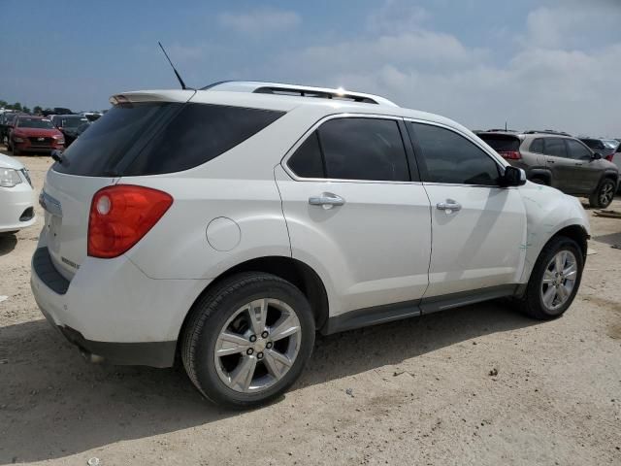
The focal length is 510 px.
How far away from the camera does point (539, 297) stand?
14.3ft

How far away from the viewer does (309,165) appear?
9.78ft

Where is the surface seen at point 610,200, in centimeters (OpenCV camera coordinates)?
(752, -81, 1280)

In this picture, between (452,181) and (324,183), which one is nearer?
(324,183)

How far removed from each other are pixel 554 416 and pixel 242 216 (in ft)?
7.00

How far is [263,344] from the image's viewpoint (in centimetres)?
283

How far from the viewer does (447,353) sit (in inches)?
149

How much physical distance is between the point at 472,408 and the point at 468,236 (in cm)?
121

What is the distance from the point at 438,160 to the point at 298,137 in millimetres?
1189

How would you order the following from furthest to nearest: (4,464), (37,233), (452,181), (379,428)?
(37,233), (452,181), (379,428), (4,464)

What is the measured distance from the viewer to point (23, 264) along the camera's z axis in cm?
541

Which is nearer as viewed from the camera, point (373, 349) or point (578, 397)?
point (578, 397)

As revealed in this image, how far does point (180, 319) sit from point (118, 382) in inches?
36.9

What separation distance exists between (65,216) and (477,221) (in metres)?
2.72

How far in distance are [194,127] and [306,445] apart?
5.72 ft

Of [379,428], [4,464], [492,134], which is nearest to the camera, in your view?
[4,464]

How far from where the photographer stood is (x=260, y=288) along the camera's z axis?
272 centimetres

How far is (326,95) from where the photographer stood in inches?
137

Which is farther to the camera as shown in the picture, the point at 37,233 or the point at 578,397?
the point at 37,233

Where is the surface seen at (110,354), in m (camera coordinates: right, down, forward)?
(-0.99, 0.60, 2.53)

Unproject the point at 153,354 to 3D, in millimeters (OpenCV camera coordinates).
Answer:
(-787, 612, 2566)

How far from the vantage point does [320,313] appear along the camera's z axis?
3.12 metres

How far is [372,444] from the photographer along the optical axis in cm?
265
